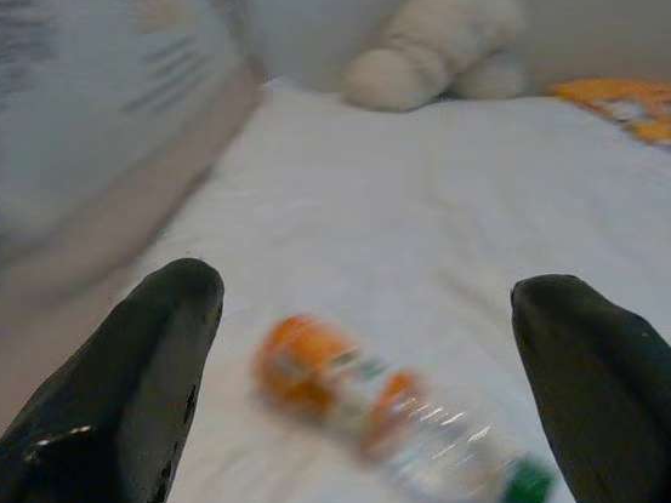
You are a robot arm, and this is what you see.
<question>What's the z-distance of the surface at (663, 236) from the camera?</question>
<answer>599mm.</answer>
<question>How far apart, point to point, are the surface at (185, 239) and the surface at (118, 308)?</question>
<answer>484mm.</answer>
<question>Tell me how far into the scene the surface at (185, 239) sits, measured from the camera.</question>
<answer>543mm.</answer>
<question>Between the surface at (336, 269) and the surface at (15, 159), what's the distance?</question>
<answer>288mm.</answer>
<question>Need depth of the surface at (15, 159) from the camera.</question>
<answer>350mm.</answer>
